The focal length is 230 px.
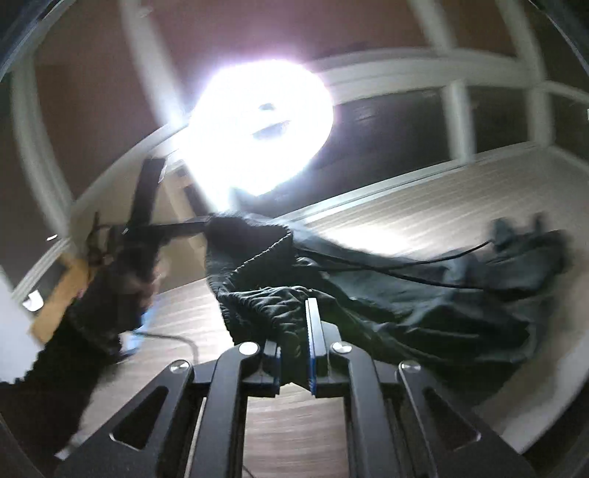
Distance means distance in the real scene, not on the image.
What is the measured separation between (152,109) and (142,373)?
0.754 metres

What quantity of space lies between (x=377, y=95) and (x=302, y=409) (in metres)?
0.858

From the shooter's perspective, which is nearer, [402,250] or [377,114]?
[402,250]

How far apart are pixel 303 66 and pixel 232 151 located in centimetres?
35.2

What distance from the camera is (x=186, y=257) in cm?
66.4

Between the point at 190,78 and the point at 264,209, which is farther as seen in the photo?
the point at 264,209

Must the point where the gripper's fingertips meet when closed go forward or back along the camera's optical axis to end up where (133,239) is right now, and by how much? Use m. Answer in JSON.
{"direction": "forward", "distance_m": 0.078}

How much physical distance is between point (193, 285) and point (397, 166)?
814mm

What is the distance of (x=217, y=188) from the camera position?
66.0 cm

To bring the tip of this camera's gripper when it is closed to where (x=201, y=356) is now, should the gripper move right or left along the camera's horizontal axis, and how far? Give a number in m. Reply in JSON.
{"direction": "left", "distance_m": 0.196}

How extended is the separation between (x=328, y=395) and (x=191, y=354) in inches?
17.92

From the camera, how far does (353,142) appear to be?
2.256 feet

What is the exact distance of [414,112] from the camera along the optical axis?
2.067ft

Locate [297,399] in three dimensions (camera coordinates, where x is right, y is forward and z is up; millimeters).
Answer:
(4, 282, -232)

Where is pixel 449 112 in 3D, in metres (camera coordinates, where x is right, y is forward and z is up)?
(0.583, 0.594, 0.504)

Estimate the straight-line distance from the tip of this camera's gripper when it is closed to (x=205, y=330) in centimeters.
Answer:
42.1

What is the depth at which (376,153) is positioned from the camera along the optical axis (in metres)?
0.713

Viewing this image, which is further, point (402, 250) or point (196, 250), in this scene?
point (196, 250)

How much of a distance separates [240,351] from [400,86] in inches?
33.84

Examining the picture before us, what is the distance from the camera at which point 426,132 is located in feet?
2.202

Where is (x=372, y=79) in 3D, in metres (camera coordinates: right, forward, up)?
(0.254, 0.564, 0.544)

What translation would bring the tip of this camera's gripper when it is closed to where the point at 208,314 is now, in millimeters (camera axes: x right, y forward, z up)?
(-210, 374, -133)

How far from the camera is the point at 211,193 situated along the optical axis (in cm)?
66.6

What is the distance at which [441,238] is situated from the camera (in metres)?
0.444

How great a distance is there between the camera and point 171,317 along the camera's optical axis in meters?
0.542
